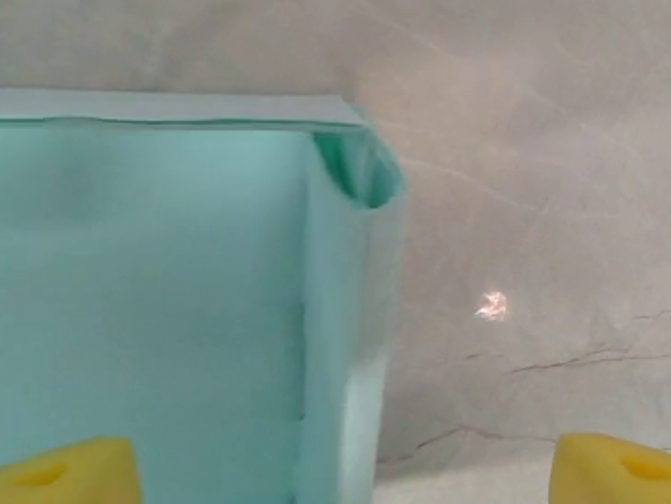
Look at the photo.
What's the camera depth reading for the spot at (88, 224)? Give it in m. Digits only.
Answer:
0.123
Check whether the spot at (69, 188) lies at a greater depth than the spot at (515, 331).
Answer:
no
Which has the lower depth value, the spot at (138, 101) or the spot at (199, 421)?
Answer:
spot at (138, 101)
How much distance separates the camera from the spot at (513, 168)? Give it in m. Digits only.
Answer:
0.130
